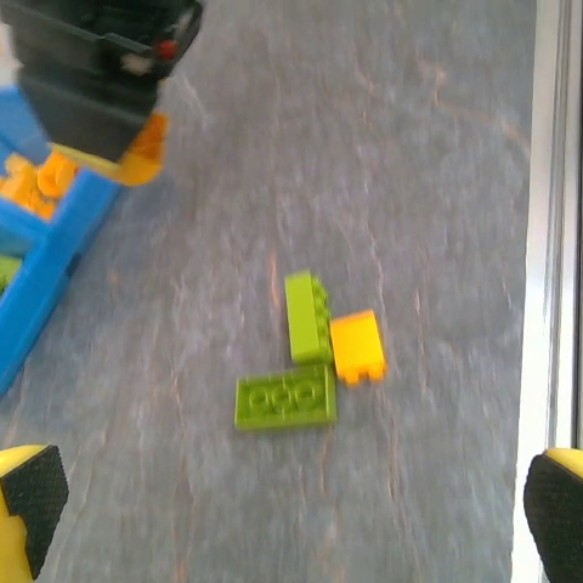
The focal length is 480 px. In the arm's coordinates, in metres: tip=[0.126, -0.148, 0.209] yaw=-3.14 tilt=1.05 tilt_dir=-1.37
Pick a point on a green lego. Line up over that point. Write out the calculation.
Green lego: pixel (296, 397)
Spot straight below the gripper: (423, 549)
Gap right in the picture: about -0.064 m
Gap up in the picture: about 0.087 m
Picture right, in the arm's axes = (cos(yaw), sin(yaw)) = (cos(-3.14), sin(-3.14)) = (-1.000, -0.002)
Picture up, in the arm's axes = (-sin(yaw), cos(yaw)) = (0.002, -1.000)
Move = gap right * picture right + gap up * picture up = -0.064 * (-1.000, -0.002) + 0.087 * (0.002, -1.000) = (0.064, -0.087) m
Goal = tip + move = (0.126, -0.148) + (0.064, -0.087) = (0.190, -0.235) m
Distance to move = sqrt(0.064^2 + (-0.087)^2) = 0.108 m
Lined up before moving (within 0.02 m)? 0.108 >= 0.02, so no
